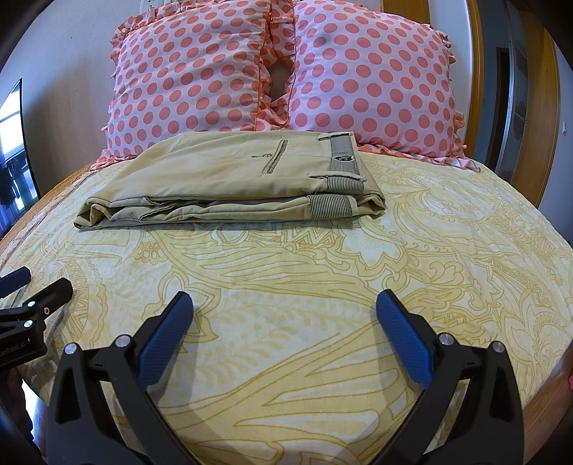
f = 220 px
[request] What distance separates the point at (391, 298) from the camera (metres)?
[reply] 0.095 meters.
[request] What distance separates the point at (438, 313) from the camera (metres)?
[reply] 0.097 meters.
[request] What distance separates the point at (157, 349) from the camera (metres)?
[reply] 0.066 meters.
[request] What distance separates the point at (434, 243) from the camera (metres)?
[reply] 0.147 meters.
